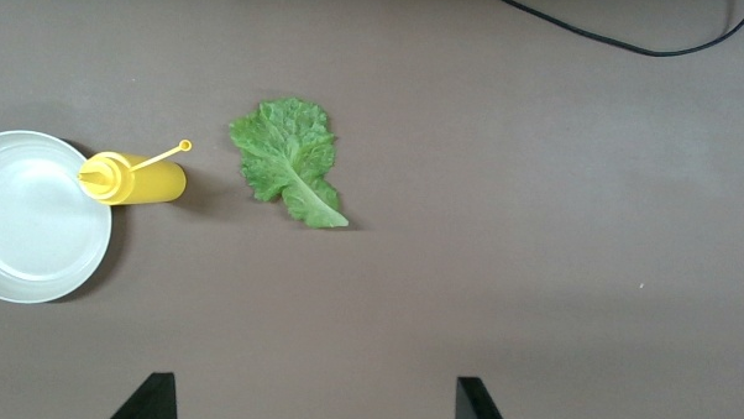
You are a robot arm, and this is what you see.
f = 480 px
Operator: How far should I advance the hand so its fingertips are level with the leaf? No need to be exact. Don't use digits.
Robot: Three hundred ninety-six millimetres
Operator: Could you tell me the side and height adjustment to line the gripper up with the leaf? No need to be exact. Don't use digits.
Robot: Left by sixty-three millimetres; up by one hundred one millimetres
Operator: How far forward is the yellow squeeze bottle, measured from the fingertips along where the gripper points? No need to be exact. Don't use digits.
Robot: Two hundred sixty-two millimetres
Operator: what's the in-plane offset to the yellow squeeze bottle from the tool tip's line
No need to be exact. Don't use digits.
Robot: Left by one hundred eighty-nine millimetres; up by fifty-nine millimetres
